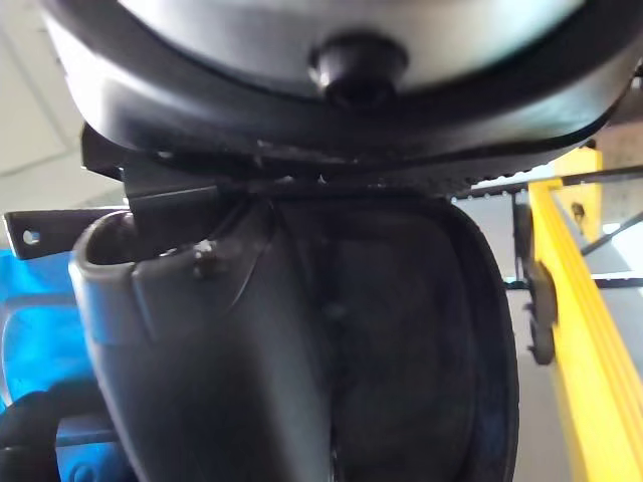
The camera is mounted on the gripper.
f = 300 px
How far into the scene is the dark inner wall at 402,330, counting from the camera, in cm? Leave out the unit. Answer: 11.4
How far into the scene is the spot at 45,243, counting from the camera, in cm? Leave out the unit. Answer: 12.2
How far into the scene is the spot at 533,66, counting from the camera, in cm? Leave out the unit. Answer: 5.4
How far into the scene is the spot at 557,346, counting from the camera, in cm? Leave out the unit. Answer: 63.4
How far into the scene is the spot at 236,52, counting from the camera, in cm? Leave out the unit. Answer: 5.2
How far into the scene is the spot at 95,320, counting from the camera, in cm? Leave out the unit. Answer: 6.0
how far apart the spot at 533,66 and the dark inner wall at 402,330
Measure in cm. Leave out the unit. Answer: 8.8
